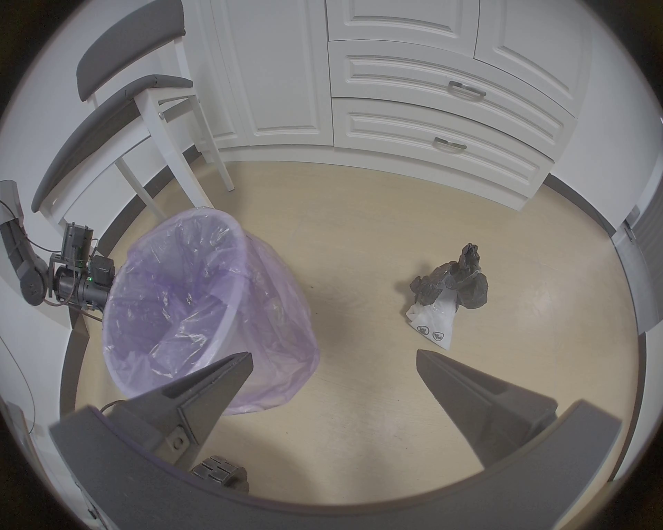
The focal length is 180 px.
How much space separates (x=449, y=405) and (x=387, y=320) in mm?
303

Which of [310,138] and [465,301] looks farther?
[310,138]

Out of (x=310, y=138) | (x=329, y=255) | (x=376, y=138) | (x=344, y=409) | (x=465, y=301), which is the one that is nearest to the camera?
(x=465, y=301)

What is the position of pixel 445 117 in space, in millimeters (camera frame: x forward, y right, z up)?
(380, 341, 440)

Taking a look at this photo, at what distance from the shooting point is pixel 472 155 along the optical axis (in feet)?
1.433

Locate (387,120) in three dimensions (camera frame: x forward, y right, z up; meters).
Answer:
(0.459, 0.179, 0.460)

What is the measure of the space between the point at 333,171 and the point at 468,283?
0.609 meters

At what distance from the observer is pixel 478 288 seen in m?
0.200

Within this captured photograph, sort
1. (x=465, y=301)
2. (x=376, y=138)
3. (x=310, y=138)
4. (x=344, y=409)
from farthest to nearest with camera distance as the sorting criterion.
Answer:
(x=310, y=138), (x=376, y=138), (x=344, y=409), (x=465, y=301)

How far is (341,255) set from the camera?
438 mm

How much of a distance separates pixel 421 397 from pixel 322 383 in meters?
0.187

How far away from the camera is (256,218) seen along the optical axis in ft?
1.740

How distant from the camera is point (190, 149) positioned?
2.739ft

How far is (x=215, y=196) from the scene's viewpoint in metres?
0.628

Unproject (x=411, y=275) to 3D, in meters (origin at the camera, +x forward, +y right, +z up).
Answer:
(0.398, 0.188, -0.024)

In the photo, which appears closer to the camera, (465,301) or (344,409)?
(465,301)

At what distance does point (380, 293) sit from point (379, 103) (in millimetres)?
556

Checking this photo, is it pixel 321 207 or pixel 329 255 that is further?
pixel 321 207

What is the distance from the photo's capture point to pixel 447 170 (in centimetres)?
52.9

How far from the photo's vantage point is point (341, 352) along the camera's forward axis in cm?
32.1

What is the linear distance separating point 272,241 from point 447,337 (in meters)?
0.469

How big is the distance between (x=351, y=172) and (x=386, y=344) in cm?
60.1

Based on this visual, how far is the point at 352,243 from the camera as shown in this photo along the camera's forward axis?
45.8cm
